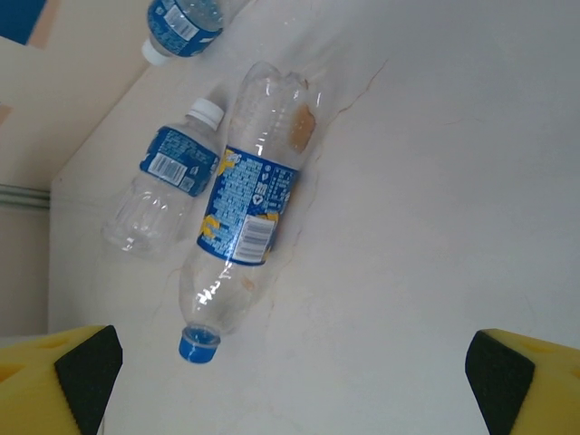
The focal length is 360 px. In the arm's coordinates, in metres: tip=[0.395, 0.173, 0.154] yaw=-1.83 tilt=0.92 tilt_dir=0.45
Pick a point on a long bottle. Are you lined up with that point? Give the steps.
Long bottle: pixel (246, 213)
Going straight down, the gripper lands at: (454, 312)
Error right in the image ≈ -0.115 m
Error up in the image ≈ 0.063 m
Image right, in the arm's axes = (cos(yaw), sin(yaw)) = (cos(-1.83), sin(-1.83)) = (-0.256, -0.967)
Image up, in the arm's axes = (-sin(yaw), cos(yaw)) = (0.967, -0.256)
Move = error right · image right + error up · image up = -0.115 · (-0.256, -0.967) + 0.063 · (0.967, -0.256) = (0.090, 0.095) m
Target = tip + move = (0.395, 0.173) + (0.090, 0.095) = (0.485, 0.268) m
Length of the move = √(0.090² + 0.095²) = 0.131 m
Lined up (within 0.02 m)? 0.131 ≥ 0.02, so no
